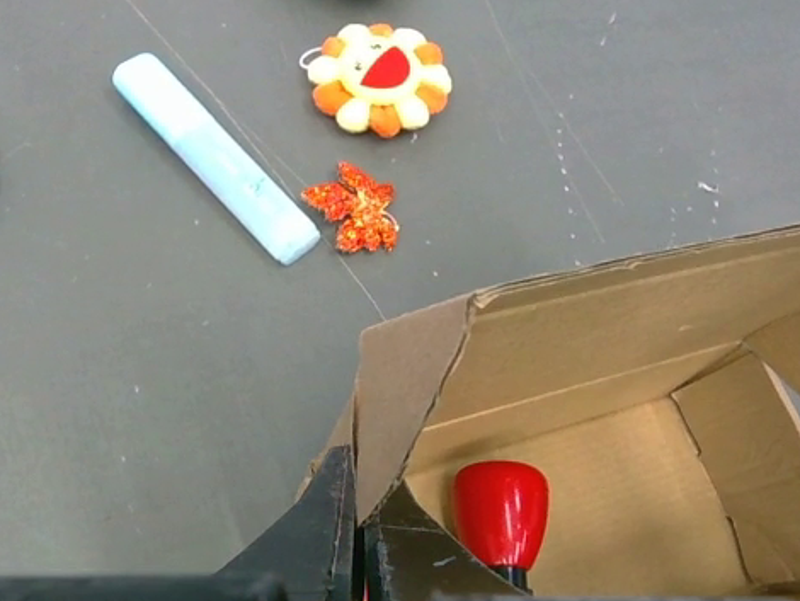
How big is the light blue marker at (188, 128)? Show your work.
True size ≈ 11.9 cm
Opposite edges: (124, 61), (305, 252)
Size in pixels = √((305 - 124)² + (252 - 61)²) = 263 px
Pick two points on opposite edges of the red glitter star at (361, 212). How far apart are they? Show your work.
True size ≈ 3.9 cm
Opposite edges: (339, 178), (385, 249)
Size in pixels = √((385 - 339)² + (249 - 178)²) = 85 px
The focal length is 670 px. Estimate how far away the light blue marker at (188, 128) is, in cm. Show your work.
Depth = focal length · true size / size in pixels = 670 · 11.9 / 263 = 30.3 cm
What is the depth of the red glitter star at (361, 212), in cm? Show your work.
Depth = focal length · true size / size in pixels = 670 · 3.9 / 85 = 30.7 cm
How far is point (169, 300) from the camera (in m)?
0.274
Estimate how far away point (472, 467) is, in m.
0.244
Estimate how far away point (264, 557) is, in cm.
8.6
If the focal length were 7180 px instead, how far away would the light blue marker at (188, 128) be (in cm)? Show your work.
Depth = focal length · true size / size in pixels = 7180 · 11.9 / 263 = 324.9 cm
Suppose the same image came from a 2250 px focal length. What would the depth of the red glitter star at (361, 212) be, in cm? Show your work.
Depth = focal length · true size / size in pixels = 2250 · 3.9 / 85 = 103.2 cm
